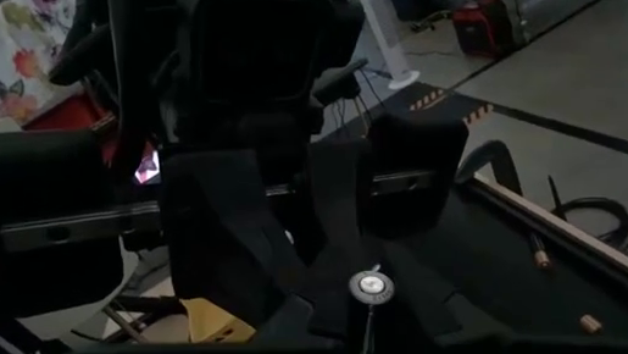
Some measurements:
Seen from the camera, pixel 301,302 lies at a depth of 0.07 meters.
Seen from the camera, pixel 521,57 lies at a depth of 2.90 meters.
Pixel 12,45 is at a depth of 2.04 meters.
The 3D distance between pixel 504,225 and pixel 537,0 comes to 3.35 meters.
Out of pixel 537,0 and pixel 518,153, the one further from the camera is pixel 537,0.
Straight-line distance, pixel 301,302 to pixel 12,45: 2.59 meters.
